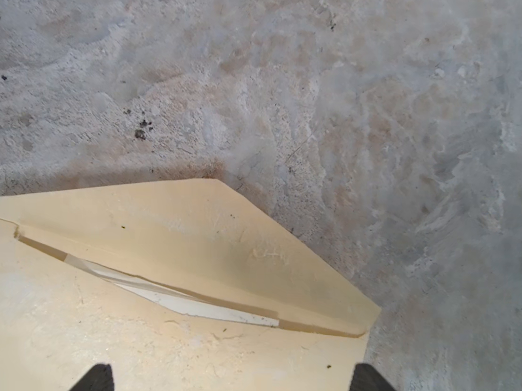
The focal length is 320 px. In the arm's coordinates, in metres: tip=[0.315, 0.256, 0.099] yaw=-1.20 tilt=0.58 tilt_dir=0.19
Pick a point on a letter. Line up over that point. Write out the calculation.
Letter: at (180, 296)
Where the gripper would land: (205, 315)
Offset right in the picture ≈ -0.014 m
Offset up in the picture ≈ 0.011 m
Picture right, in the arm's axes = (cos(yaw), sin(yaw)) = (cos(-1.20), sin(-1.20)) = (0.362, -0.932)
Picture up, in the arm's axes = (-sin(yaw), cos(yaw)) = (0.932, 0.362)
Move = offset right × picture right + offset up × picture up = -0.014 × (0.362, -0.932) + 0.011 × (0.932, 0.362) = (0.005, 0.017) m
New position = tip + move = (0.315, 0.256) + (0.005, 0.017) = (0.320, 0.273) m
Distance to move = √(0.005² + 0.017²) = 0.018 m
Already lined up (within 0.02 m)? 0.018 < 0.02, so yes
